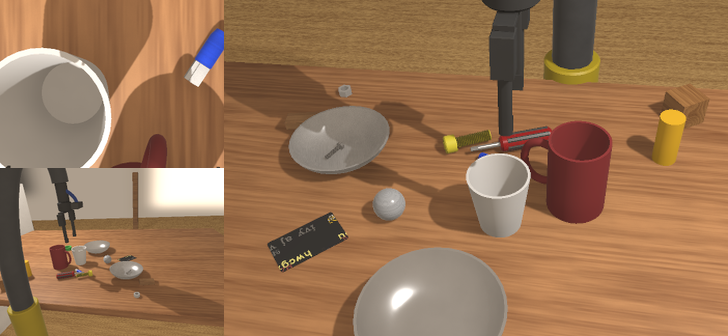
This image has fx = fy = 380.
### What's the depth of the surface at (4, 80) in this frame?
22.0 centimeters

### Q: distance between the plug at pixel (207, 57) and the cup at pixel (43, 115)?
12.2 centimeters

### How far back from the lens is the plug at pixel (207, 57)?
25.6 centimeters

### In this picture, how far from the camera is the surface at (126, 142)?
28.4 centimeters

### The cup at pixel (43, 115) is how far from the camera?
27.3 centimeters

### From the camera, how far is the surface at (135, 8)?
26.9 centimeters

